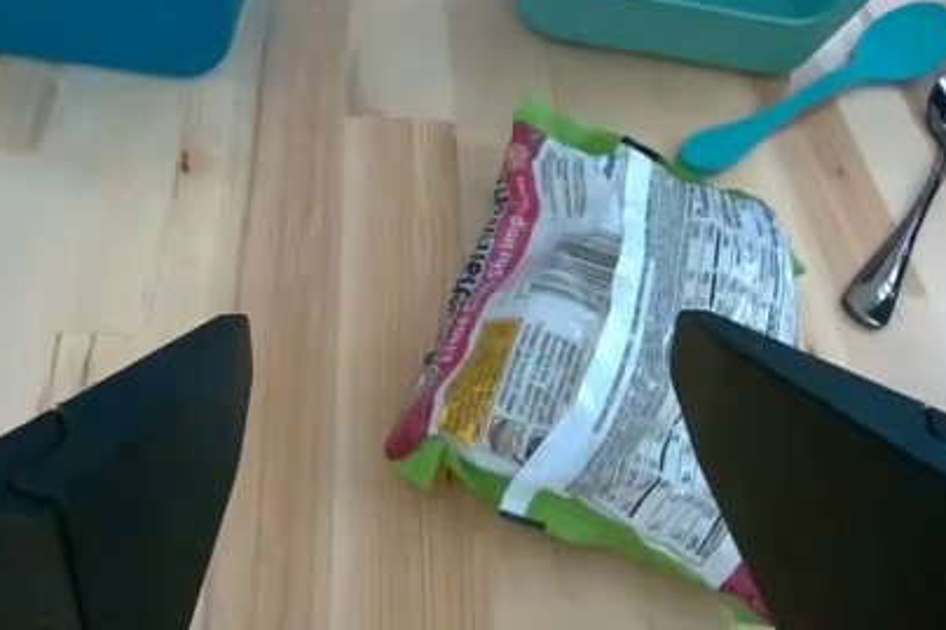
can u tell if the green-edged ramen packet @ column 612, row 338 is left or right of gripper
Right for the green-edged ramen packet @ column 612, row 338.
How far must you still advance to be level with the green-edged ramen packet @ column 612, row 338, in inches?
Roughly 3.4 inches ahead of the tips.
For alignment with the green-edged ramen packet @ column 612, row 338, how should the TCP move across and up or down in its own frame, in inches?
You'd move 1.8 inches to the right and 1.8 inches down.
